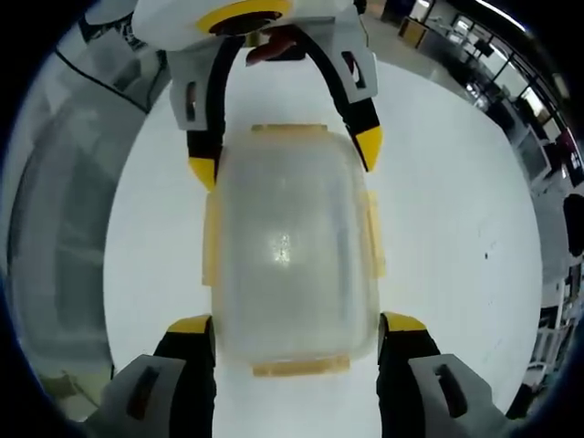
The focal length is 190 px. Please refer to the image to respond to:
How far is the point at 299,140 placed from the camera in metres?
0.155

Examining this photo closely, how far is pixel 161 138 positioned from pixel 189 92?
195 mm

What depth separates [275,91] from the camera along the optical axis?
0.254 meters

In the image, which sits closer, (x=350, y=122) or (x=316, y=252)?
(x=350, y=122)

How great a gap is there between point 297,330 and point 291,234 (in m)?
0.069

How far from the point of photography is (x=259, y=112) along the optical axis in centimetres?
23.8

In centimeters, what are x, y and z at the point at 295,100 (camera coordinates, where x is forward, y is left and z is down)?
(25.0, -0.1, -18.8)

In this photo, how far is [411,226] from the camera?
20.5 cm

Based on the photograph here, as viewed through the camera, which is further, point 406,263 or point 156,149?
point 156,149

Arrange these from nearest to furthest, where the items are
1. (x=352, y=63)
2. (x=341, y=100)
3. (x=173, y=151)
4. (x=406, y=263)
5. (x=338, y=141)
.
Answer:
(x=352, y=63), (x=341, y=100), (x=338, y=141), (x=406, y=263), (x=173, y=151)

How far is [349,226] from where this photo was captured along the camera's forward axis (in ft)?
0.466

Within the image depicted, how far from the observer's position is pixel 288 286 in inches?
5.04

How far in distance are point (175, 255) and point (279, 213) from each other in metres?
0.129

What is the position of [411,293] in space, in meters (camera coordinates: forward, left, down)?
(0.183, -0.134, 0.079)

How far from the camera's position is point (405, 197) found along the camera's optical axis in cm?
21.5

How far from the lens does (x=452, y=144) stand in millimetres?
262

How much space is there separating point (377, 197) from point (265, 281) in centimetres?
16.1
